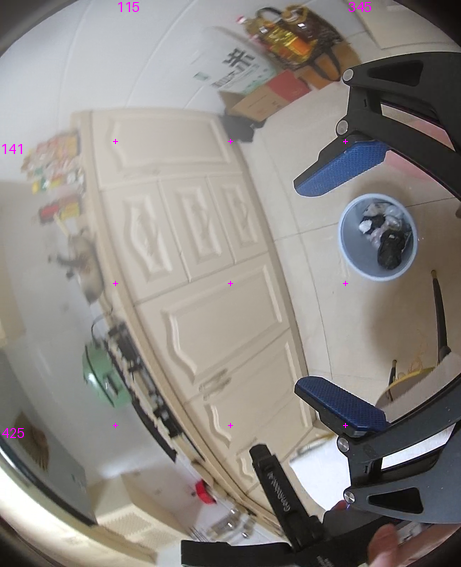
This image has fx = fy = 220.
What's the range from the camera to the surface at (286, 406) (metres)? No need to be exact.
1.05
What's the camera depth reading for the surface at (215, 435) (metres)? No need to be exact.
0.76
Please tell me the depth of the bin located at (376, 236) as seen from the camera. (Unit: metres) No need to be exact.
0.64
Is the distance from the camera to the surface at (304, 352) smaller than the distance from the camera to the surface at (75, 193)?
no
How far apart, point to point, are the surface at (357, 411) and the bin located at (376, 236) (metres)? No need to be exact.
0.76
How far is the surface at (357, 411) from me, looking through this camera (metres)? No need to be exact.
0.07
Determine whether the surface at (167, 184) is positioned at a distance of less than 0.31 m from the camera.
no
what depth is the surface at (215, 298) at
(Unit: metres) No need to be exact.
0.81
